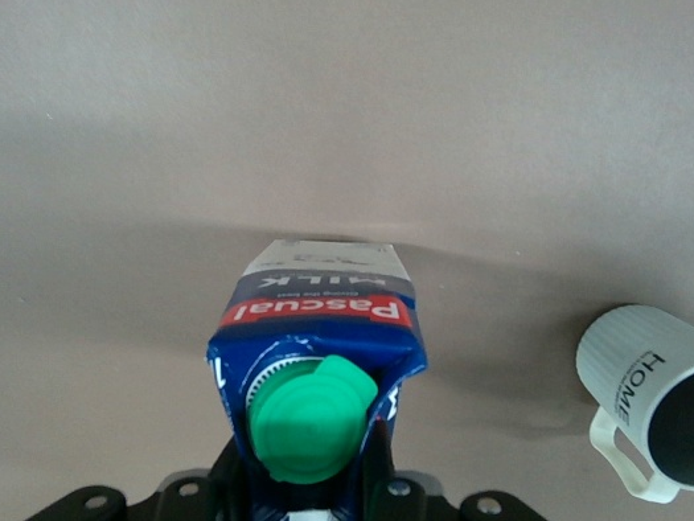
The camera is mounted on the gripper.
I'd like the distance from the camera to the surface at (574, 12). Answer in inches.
12.2 inches.
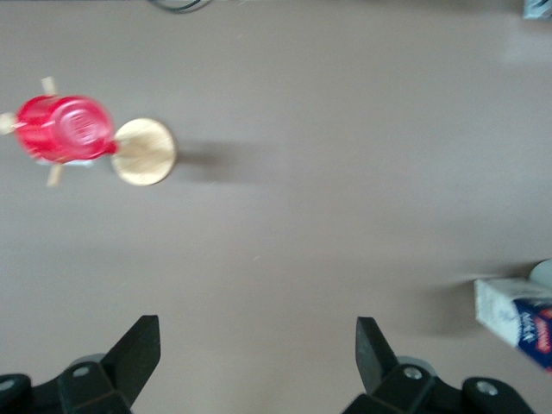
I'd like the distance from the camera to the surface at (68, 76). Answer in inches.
25.1 inches.
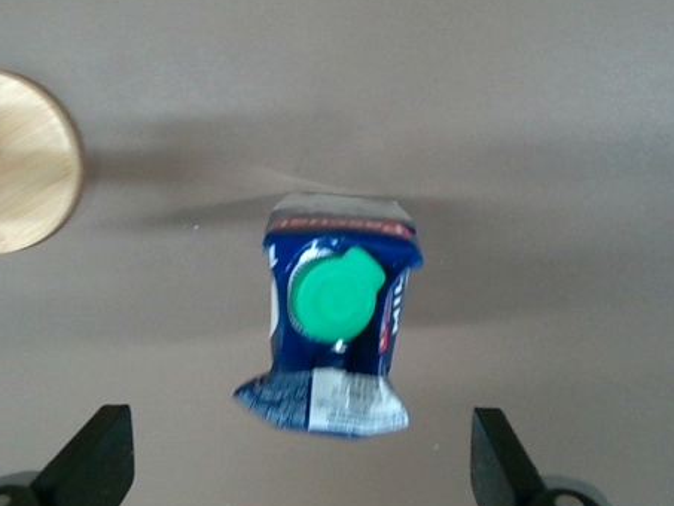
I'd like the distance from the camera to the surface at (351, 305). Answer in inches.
8.3 inches.
